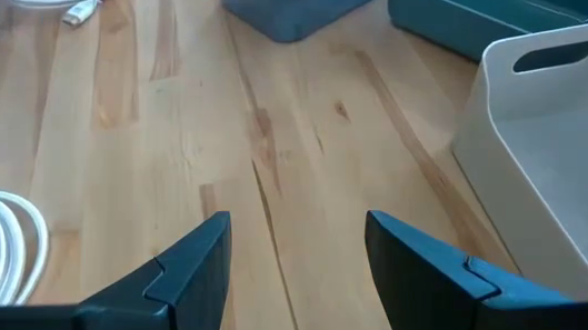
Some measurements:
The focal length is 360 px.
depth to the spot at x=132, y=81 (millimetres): 338
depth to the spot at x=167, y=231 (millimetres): 249
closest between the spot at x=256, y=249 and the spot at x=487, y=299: spot at x=487, y=299
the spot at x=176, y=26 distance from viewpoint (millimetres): 387
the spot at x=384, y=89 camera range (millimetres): 324
